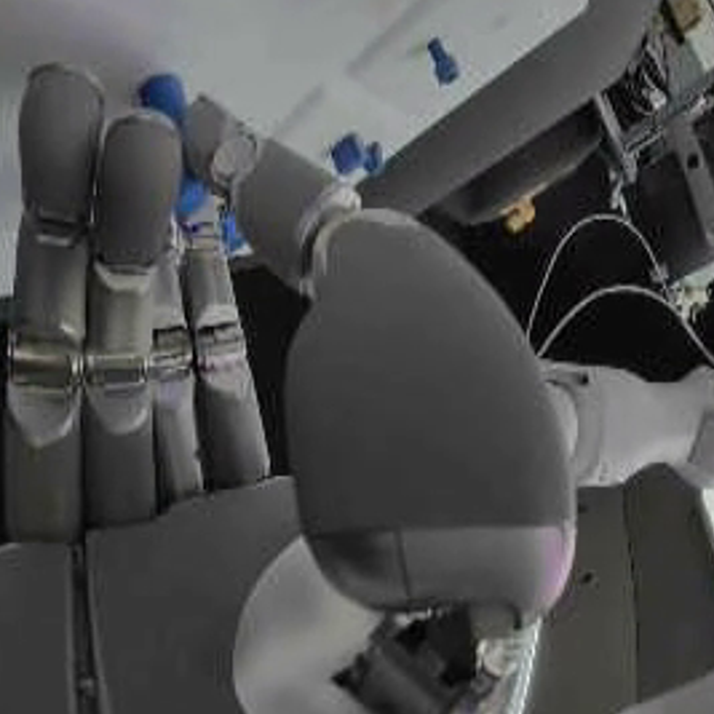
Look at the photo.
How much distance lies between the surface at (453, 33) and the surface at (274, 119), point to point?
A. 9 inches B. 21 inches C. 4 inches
C
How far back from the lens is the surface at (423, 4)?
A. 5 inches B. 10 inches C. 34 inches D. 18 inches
A
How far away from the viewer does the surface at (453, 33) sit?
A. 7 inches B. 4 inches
A
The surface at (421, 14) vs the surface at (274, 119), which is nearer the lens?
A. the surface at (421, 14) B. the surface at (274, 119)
A
